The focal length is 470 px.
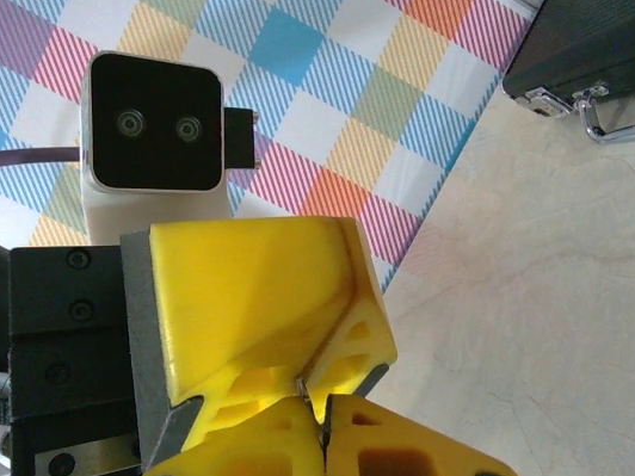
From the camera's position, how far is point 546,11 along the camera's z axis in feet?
1.427

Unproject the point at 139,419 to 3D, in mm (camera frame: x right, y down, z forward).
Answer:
(-39, 40, 101)

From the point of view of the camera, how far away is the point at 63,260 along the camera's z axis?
12.7 cm

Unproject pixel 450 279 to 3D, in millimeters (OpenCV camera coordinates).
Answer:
(146, 46, 513)

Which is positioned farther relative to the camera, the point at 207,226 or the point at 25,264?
the point at 25,264

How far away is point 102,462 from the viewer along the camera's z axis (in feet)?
0.396

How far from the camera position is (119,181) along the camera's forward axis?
14.3cm

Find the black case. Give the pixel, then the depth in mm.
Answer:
(621, 31), 302 mm

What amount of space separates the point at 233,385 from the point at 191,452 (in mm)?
15

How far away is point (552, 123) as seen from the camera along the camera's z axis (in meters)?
0.467

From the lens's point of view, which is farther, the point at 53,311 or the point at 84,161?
the point at 84,161

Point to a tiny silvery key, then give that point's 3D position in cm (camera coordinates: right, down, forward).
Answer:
(302, 382), at (-0.3, 2.8, 9.1)

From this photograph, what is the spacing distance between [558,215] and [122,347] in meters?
0.364

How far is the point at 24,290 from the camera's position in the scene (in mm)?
120

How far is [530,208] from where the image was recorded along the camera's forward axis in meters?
0.430

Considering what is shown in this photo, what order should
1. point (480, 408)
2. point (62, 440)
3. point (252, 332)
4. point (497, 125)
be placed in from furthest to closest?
point (497, 125)
point (480, 408)
point (62, 440)
point (252, 332)

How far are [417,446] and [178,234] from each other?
5.3cm

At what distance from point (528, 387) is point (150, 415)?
29.9 centimetres

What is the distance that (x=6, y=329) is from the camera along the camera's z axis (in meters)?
0.179
